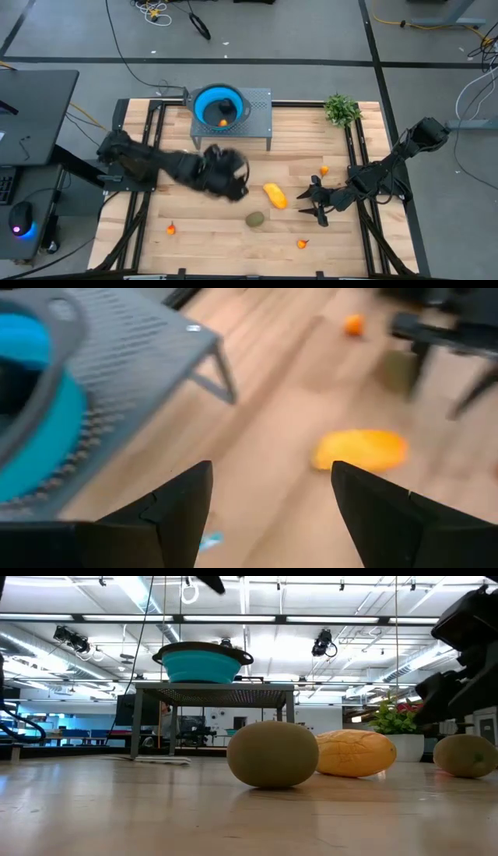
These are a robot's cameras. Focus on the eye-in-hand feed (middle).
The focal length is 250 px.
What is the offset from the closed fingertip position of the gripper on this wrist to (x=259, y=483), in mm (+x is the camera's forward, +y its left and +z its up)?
(253, -2, -57)

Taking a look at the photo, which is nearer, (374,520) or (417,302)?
(374,520)

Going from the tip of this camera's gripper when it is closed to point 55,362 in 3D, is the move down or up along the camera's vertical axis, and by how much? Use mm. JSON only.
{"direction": "up", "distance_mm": 67}

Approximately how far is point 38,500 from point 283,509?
0.268m

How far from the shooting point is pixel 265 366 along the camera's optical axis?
0.440m

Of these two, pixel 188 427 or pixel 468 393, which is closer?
pixel 468 393

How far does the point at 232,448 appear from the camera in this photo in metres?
0.387

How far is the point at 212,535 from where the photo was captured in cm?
34.1

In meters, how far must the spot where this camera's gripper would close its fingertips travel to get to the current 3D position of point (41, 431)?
0.182

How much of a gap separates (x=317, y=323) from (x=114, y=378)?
36.5 centimetres

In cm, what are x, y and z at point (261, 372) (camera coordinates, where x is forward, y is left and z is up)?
(43.6, -1.9, 10.1)

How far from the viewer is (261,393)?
42.0cm

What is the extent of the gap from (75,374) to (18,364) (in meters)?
0.047

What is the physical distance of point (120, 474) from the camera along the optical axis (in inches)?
15.24

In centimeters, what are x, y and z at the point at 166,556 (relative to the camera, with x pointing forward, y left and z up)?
(6.3, 2.1, -3.2)

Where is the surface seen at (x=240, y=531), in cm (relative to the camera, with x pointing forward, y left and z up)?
(34.0, 1.5, -13.6)

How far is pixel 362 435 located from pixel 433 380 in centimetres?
18.8

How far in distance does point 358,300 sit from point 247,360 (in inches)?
9.78

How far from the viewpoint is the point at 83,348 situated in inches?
11.20

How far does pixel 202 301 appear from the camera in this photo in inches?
20.30

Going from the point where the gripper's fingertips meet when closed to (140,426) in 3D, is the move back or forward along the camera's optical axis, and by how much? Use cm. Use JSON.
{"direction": "forward", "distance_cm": 14.0}

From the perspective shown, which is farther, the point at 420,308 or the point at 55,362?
the point at 420,308

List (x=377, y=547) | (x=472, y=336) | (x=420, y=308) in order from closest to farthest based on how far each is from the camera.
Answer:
(x=377, y=547) → (x=472, y=336) → (x=420, y=308)

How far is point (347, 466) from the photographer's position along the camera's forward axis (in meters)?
0.098

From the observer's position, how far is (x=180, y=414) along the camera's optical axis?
0.419 m

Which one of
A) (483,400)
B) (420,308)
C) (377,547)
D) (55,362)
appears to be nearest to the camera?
(377,547)

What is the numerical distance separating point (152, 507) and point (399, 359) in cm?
47.2
